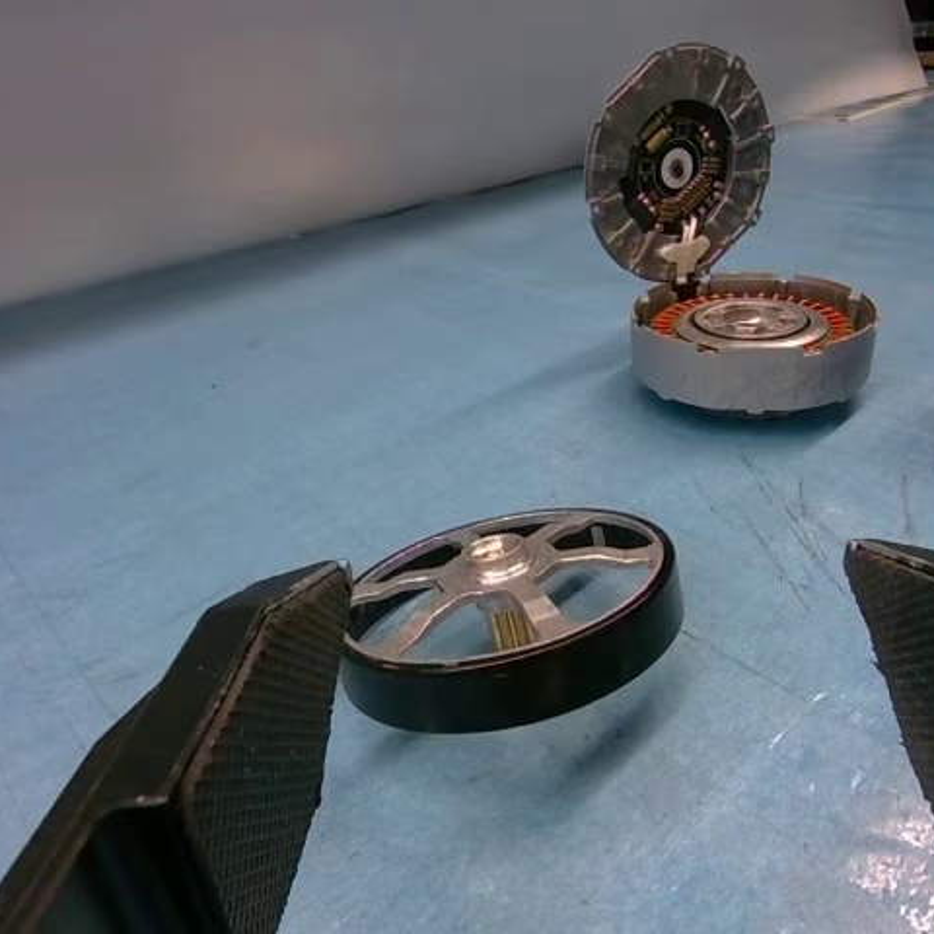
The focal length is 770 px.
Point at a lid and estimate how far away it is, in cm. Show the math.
Pixel: (682, 137)
Endpoints: (661, 281), (693, 46)
Size in pixels = sqrt((693 - 661)**2 + (281 - 46)**2) = 237 px
Actual size ~ 8.7 cm
Depth = focal length * actual size / size in pixels = 770 * 8.7 / 237 = 28.3 cm
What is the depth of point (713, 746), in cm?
16.5
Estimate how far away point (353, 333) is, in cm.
40.3
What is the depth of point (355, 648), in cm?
16.3
